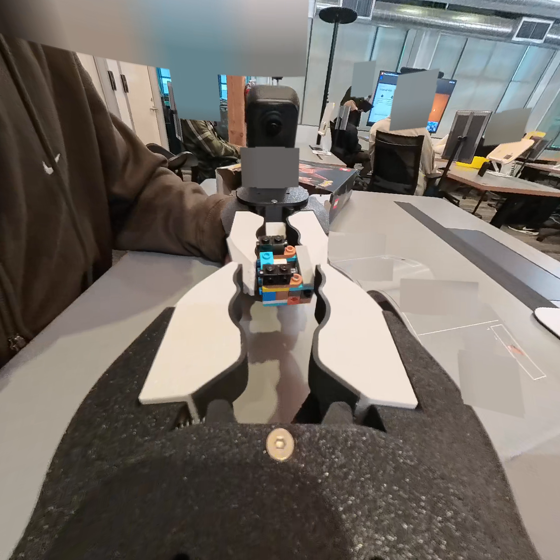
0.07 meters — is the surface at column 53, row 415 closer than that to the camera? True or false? false
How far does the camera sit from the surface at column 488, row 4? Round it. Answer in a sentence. That's 3.7 meters.
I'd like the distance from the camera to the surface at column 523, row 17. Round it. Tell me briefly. 4.3 meters or so.
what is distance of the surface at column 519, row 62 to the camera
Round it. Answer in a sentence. Its depth is about 4.9 meters.
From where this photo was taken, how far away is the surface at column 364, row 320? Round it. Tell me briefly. Approximately 0.1 meters.
